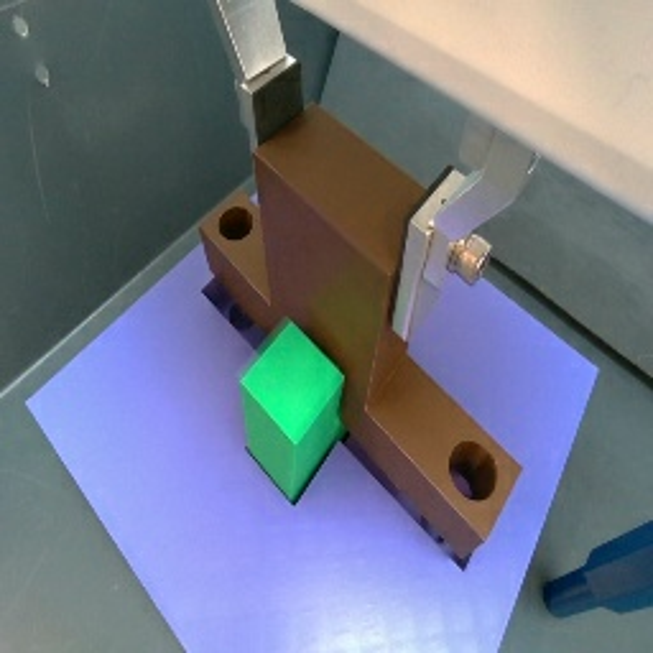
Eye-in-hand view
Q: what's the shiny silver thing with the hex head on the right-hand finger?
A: a bolt
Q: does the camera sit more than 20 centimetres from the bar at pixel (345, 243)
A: No
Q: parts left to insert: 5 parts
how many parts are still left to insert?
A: there are 5 parts left to insert.
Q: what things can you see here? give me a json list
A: ["brown block with two holes", "green block", "purple board", "metal gripper fingers", "blue object"]
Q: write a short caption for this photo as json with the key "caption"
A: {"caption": "a gripper holding a brown part over a purple board beside a green block"}
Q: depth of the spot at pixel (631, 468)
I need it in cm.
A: Approximately 27.3 centimetres
